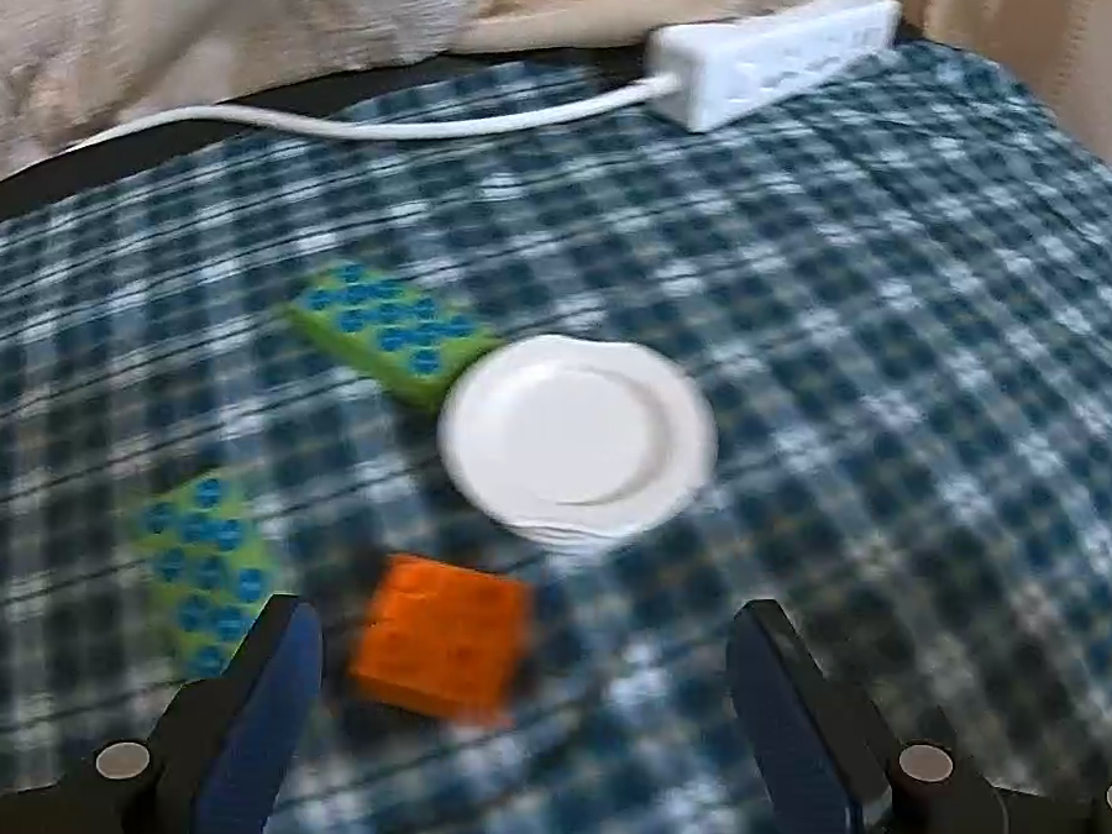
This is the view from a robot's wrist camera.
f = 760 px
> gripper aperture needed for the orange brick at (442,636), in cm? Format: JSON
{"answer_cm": 3.6}
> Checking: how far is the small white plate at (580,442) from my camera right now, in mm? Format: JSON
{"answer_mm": 192}
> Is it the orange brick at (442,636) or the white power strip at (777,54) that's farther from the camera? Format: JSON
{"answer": "white power strip"}
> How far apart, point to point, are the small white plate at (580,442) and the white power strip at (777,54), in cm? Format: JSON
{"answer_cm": 25.1}
